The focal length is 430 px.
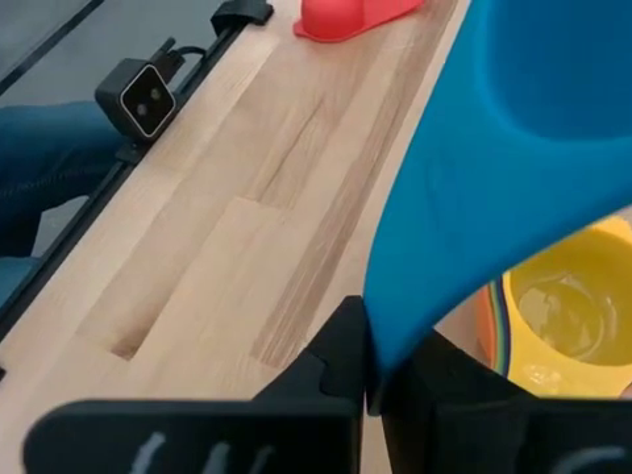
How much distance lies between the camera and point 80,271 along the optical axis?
29.7cm

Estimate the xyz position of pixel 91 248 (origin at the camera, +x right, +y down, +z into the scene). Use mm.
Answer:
(-162, 8, 306)

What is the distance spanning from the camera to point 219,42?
40.7cm

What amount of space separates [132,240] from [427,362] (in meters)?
0.28

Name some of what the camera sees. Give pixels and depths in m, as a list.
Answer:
- yellow cup (582,316): 0.208 m

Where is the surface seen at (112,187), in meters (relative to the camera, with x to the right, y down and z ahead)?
(-0.159, -0.039, 0.333)

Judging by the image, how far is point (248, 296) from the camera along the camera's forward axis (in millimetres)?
270

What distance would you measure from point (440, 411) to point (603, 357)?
0.575 ft

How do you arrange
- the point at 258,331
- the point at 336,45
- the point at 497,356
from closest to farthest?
the point at 497,356 → the point at 258,331 → the point at 336,45

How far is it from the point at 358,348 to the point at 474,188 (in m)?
0.03

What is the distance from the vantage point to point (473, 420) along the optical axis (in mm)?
46

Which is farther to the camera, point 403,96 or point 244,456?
point 403,96

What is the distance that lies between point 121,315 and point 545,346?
0.799ft

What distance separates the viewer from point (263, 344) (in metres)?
0.25

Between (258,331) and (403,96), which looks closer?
(258,331)

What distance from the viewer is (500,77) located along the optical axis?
6.3 cm

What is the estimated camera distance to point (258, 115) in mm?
351

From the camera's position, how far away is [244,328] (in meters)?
0.26
